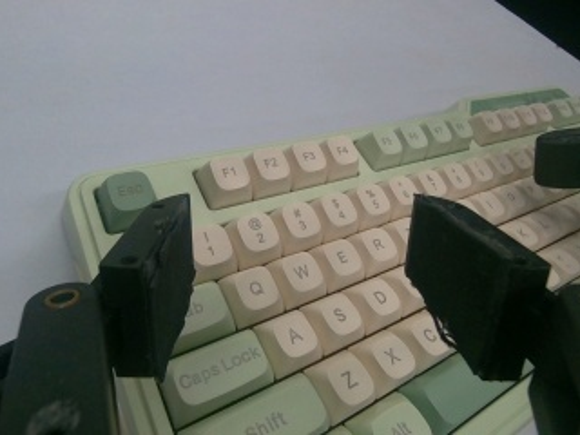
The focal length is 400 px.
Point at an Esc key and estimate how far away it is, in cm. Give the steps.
Position in the image: (124, 196)
Opposite edges: (98, 211), (152, 190)
Apparent size = sqrt((152 - 98)**2 + (211 - 190)**2) = 58 px
True size ~ 2.0 cm
Depth = focal length * true size / apparent size = 400 * 2.0 / 58 = 13.8 cm
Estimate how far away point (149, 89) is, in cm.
23.0
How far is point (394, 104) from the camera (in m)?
0.29
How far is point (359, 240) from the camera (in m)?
0.15
